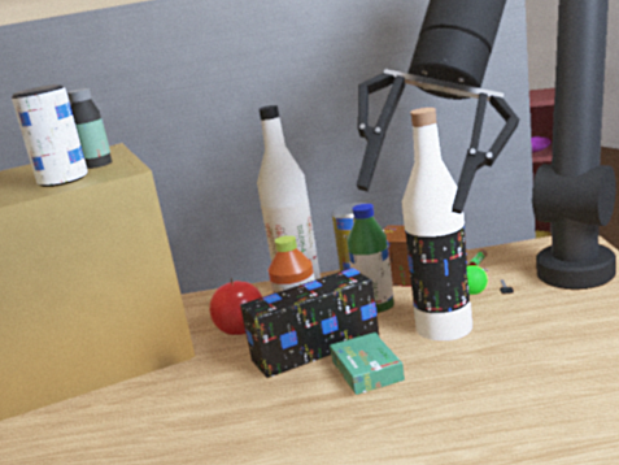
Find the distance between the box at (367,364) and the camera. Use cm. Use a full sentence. The distance from the camera to the box at (367,364) is 87.2 cm.
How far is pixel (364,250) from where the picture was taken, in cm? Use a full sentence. Pixel (364,250) is at a depth of 102.7 cm.
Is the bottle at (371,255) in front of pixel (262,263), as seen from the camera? yes
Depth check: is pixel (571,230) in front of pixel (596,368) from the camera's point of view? no
